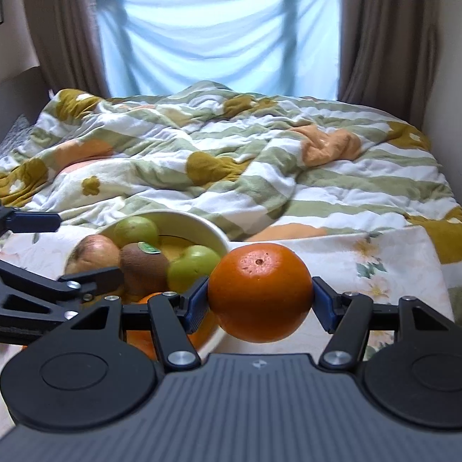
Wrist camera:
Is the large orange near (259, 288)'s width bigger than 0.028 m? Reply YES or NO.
YES.
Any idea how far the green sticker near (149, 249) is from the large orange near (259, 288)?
0.148 m.
